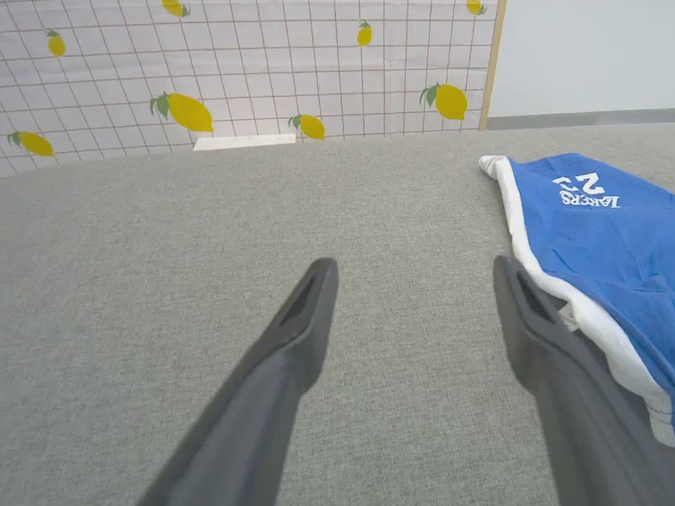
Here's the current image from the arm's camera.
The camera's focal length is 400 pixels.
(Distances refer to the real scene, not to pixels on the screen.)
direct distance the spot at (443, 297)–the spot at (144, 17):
0.821 meters
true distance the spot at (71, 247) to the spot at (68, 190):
0.105 meters
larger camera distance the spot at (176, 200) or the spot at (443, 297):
The spot at (176, 200)
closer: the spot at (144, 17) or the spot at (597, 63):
The spot at (144, 17)
